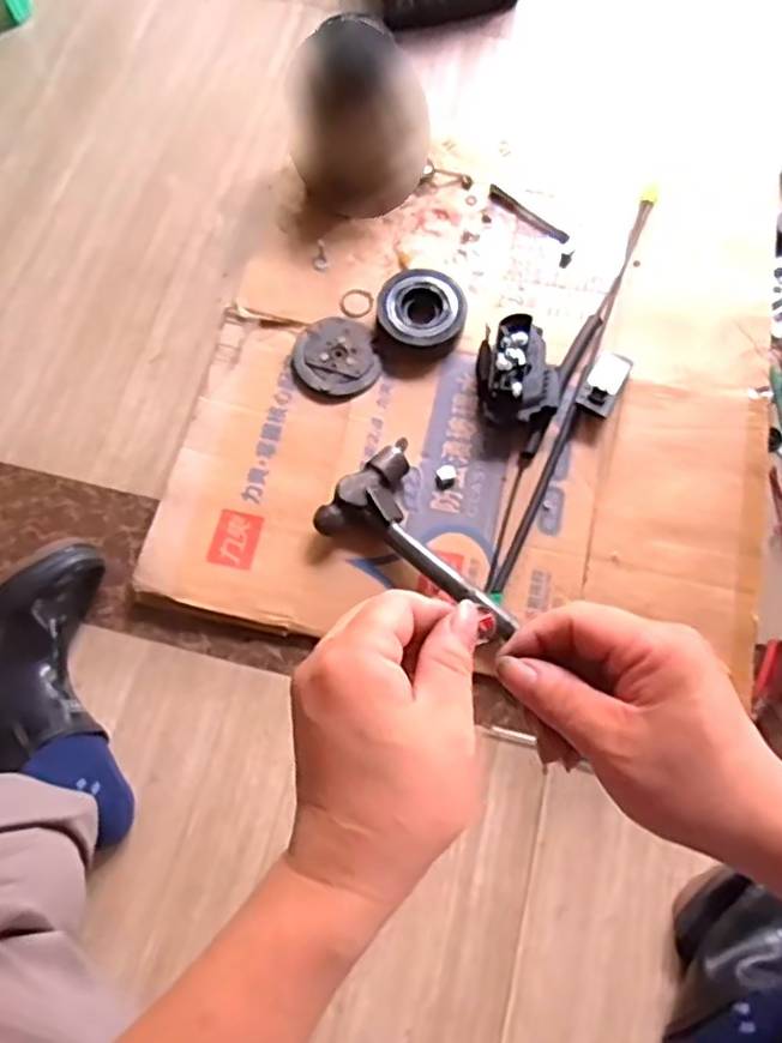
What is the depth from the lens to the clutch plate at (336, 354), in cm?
87.4
